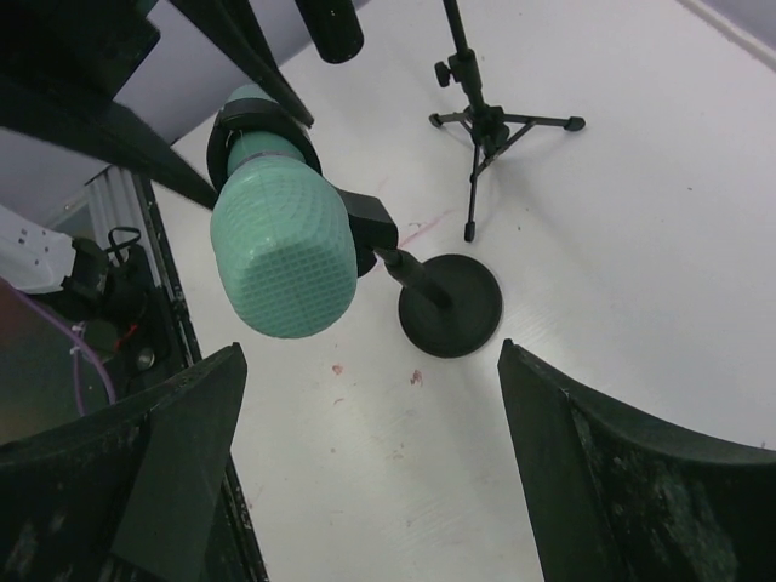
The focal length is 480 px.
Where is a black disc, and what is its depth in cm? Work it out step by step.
Position in the image: (454, 332)
Endpoints: (420, 347), (484, 265)
Size in the image = √((484 − 420)² + (347 − 265)²) = 104 px
True size ≈ 11.0 cm
Depth = focal length × true size / size in the image = 480 × 11.0 / 104 = 50.8 cm
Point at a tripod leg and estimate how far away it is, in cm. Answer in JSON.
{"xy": [469, 227], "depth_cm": 51.6}
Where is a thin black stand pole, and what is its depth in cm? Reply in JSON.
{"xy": [483, 120], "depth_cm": 47.1}
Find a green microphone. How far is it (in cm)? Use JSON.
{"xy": [281, 239], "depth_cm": 13.8}
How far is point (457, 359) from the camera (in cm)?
48.9
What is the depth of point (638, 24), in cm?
54.4
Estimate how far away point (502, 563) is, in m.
0.42
